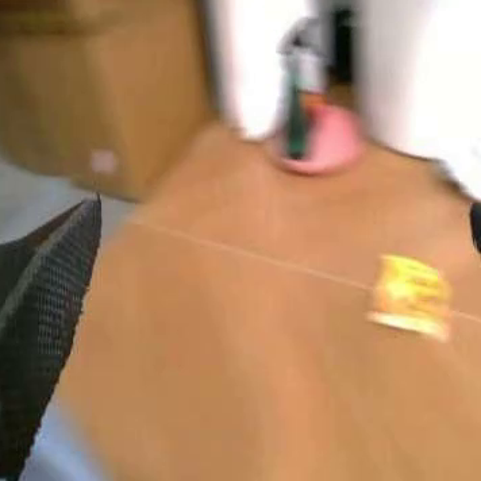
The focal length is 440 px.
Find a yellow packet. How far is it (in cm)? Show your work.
Pixel: (412, 293)
Endpoints: (407, 329), (423, 264)
Apparent size = √((423 − 407)² + (329 − 264)²) = 67 px
True size ≈ 10.9 cm
Depth = focal length × true size ÷ apparent size = 440 × 10.9 ÷ 67 = 71.6 cm
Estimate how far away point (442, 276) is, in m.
0.723
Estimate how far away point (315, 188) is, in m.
0.928
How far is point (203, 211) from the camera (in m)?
0.942
